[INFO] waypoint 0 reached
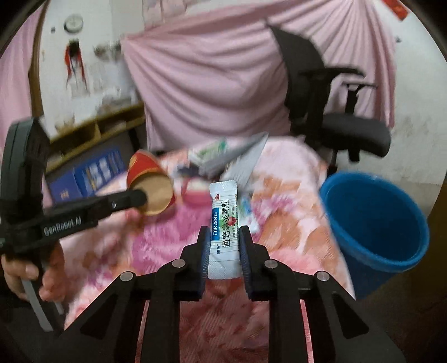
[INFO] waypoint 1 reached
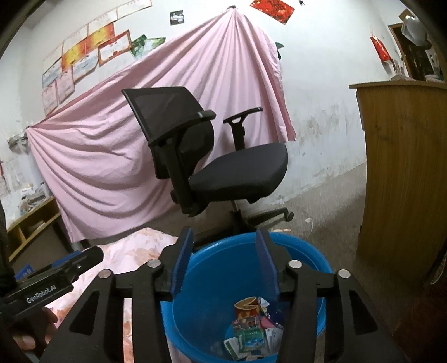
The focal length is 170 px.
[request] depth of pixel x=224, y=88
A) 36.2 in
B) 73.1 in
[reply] A)
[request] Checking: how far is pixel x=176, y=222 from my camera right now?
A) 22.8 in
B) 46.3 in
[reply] B)
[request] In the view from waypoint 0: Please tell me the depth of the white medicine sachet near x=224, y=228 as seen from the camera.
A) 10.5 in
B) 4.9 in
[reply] B)
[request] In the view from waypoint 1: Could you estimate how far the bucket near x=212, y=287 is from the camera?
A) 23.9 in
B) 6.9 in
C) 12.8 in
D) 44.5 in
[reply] C)
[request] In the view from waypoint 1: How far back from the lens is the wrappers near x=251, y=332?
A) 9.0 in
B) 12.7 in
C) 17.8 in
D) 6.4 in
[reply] B)
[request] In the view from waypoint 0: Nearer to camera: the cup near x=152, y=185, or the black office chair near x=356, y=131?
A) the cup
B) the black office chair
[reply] A)
